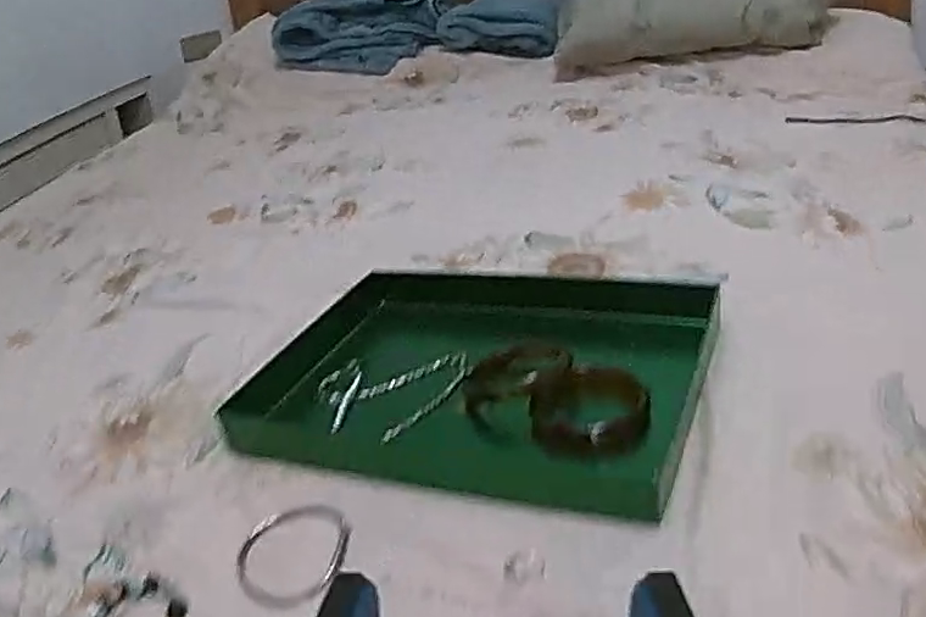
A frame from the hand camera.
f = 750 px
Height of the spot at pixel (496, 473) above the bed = 1.8 cm
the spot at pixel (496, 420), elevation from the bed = 0.0 cm
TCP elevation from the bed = 17.7 cm
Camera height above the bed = 27.9 cm
